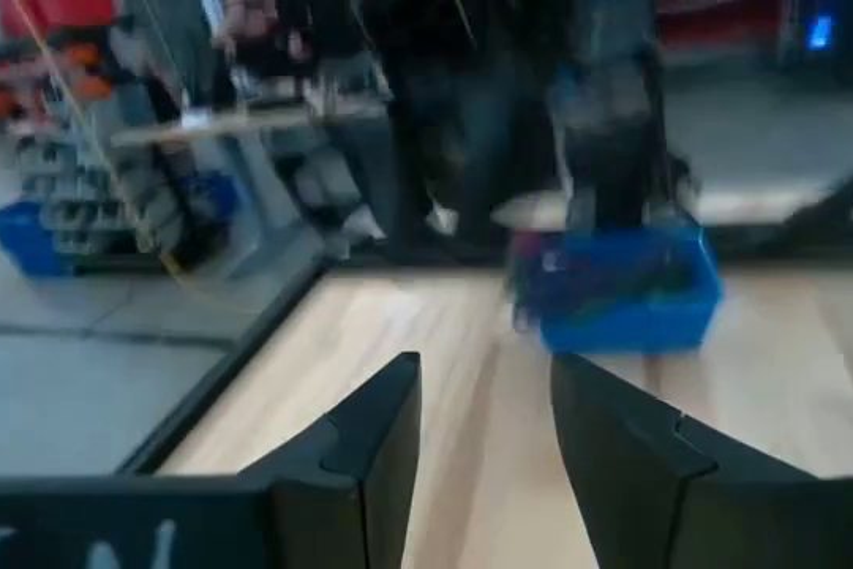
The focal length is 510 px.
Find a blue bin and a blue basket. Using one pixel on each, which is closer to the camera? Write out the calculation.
Blue bin: pixel (657, 324), depth ≈ 40.7 cm
Blue basket: pixel (22, 237), depth ≈ 295.0 cm
Comparison: 40.7 < 295.0
Answer: blue bin
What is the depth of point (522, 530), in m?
0.319
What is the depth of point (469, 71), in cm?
21.9
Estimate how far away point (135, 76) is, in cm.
219.6
